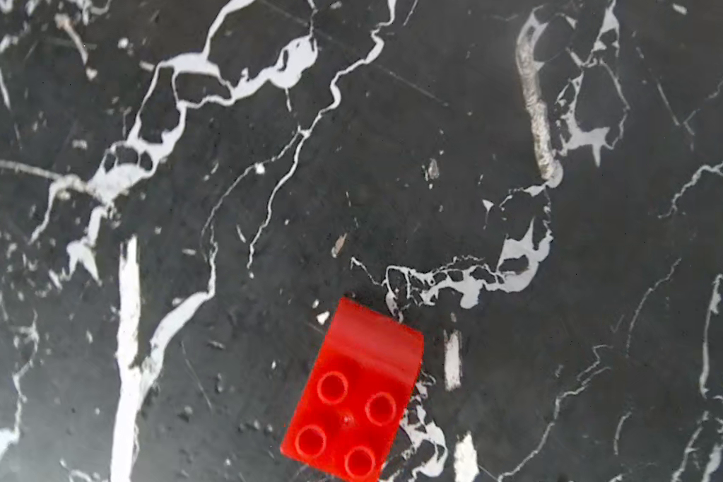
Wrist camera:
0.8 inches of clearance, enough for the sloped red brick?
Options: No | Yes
No
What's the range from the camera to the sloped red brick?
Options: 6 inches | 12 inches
6 inches
